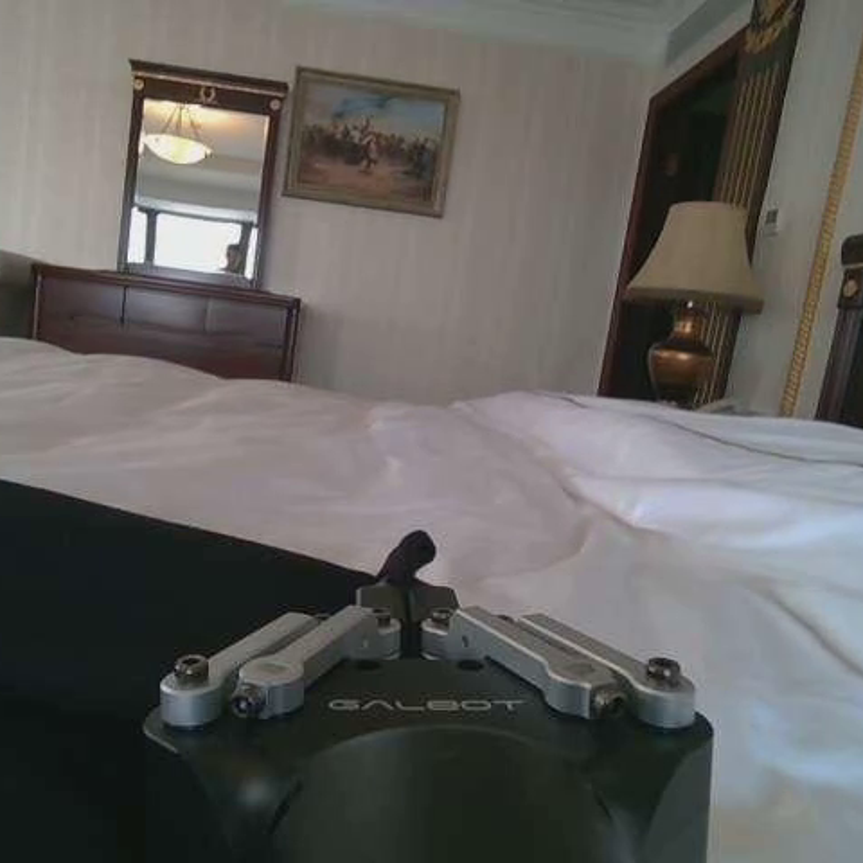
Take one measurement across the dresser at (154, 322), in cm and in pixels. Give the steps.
Real span: about 112.3 cm
Endpoints: (37, 307), (295, 340)
Span in the image = sqrt((295 - 37)^2 + (340 - 307)^2) = 260 px
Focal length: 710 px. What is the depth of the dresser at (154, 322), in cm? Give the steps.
Depth = focal length * real span / span in the image = 710 * 112.3 / 260 = 306.7 cm
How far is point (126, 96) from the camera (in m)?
3.363
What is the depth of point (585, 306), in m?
3.627
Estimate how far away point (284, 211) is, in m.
3.483
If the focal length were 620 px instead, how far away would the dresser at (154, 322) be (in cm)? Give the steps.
Depth = focal length * real span / span in the image = 620 * 112.3 / 260 = 267.8 cm
